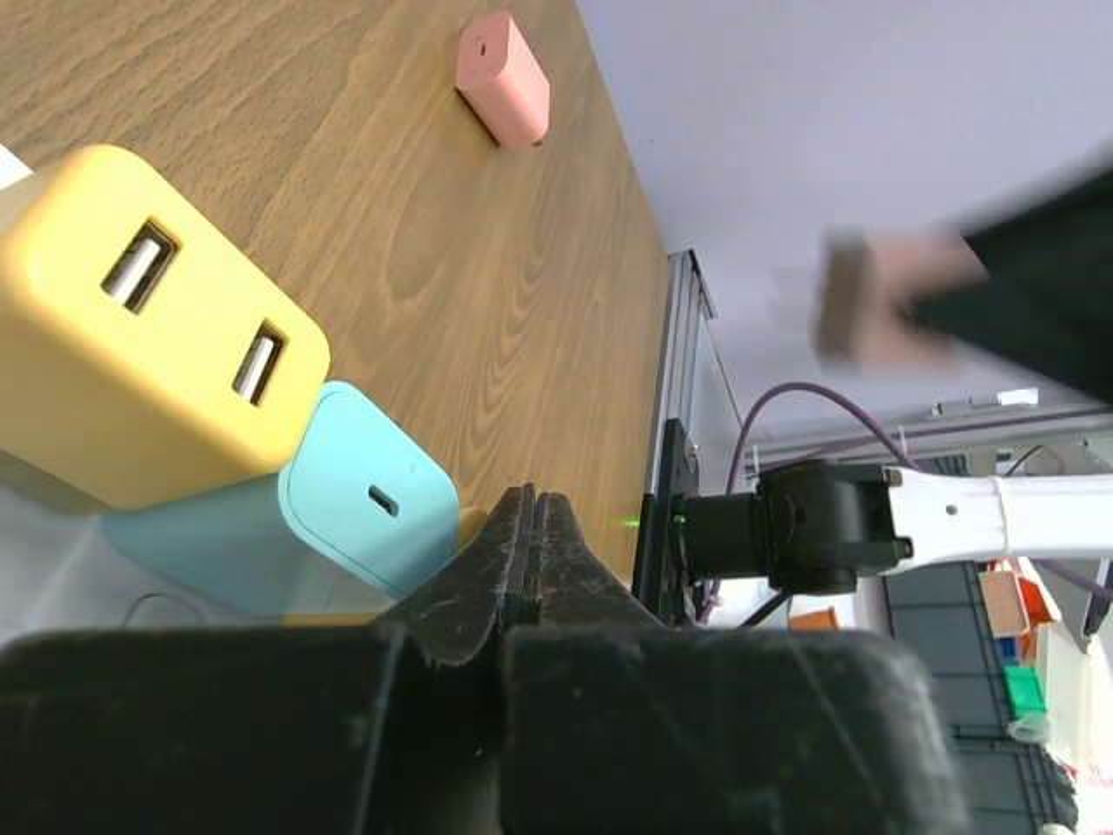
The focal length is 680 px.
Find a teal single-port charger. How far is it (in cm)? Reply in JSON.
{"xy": [366, 505], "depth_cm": 10.8}
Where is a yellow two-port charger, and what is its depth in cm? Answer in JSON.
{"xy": [148, 340], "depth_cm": 7.5}
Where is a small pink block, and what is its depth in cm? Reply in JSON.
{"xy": [505, 79], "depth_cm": 30.1}
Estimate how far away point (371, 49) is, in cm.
25.1
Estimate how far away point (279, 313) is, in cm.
9.3
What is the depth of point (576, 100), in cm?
46.2
